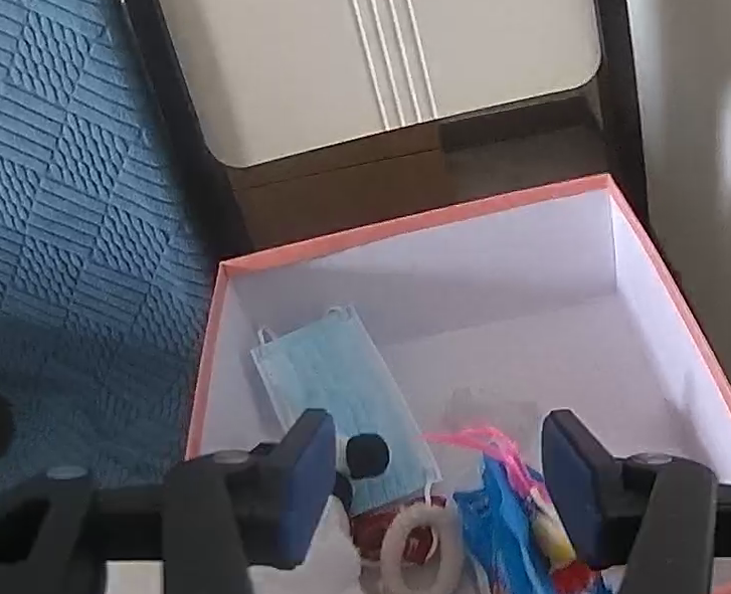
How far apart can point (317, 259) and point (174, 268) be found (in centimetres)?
12.1

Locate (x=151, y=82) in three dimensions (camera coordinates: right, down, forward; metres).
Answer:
(-0.156, -0.151, 0.504)

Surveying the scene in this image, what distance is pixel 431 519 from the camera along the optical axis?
44.4 cm

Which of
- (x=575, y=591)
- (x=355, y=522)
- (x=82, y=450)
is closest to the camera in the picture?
(x=575, y=591)

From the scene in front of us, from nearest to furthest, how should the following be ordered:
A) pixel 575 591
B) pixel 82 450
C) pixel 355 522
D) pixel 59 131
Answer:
pixel 575 591, pixel 355 522, pixel 59 131, pixel 82 450

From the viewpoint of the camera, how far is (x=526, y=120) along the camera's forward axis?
4.845 ft

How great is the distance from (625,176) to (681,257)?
43.5 centimetres

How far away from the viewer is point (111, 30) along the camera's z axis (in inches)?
18.88

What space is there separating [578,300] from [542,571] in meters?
0.287

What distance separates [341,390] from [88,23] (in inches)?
13.02

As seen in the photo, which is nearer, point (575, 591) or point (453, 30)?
point (575, 591)

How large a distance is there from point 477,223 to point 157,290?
26.9 centimetres

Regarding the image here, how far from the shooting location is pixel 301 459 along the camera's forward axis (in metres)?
0.109

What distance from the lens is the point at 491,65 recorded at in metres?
0.511

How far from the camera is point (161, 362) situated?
25.42 inches

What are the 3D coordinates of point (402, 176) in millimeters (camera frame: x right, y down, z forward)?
(54, -179, 1091)

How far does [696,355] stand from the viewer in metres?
0.386

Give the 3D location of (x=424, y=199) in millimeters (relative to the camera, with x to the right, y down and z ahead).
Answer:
(89, -148, 1117)

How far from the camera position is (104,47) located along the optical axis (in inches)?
19.08

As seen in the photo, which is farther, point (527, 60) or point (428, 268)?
point (428, 268)

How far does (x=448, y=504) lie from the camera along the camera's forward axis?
1.538ft

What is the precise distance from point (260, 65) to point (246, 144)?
61 mm

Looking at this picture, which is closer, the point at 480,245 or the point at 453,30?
the point at 453,30
